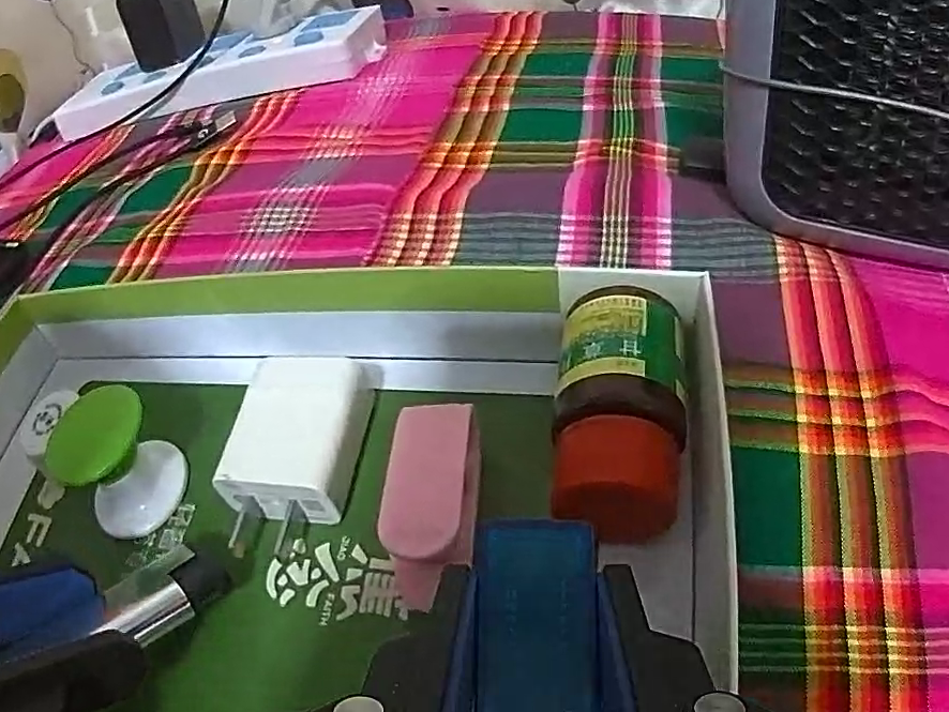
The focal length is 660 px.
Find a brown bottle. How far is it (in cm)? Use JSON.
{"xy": [620, 407], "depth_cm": 13.8}
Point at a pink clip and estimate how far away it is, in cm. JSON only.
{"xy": [425, 500], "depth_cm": 13.5}
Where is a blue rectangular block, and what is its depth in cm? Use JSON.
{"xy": [533, 665], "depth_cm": 10.7}
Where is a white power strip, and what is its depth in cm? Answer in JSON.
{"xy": [223, 64], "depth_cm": 33.6}
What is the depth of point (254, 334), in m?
0.19
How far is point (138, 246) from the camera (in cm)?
25.1
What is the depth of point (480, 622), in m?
0.11
